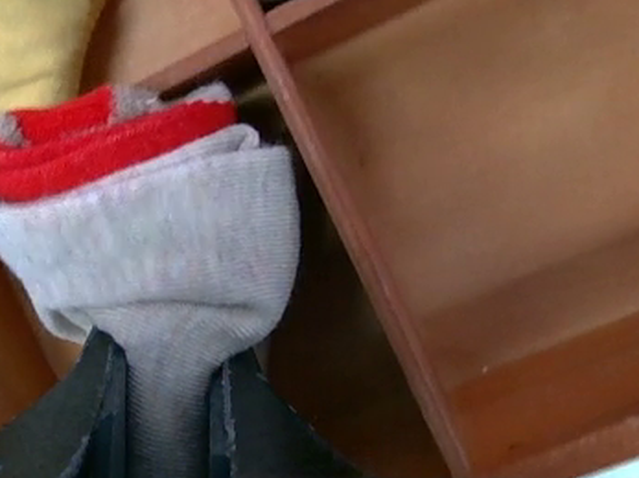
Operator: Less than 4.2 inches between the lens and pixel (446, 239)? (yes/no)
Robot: No.
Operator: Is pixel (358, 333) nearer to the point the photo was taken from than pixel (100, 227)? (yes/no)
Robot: No.
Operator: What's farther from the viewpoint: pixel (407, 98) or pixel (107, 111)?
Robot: Pixel (407, 98).
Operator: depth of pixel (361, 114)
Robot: ~6.4 inches.
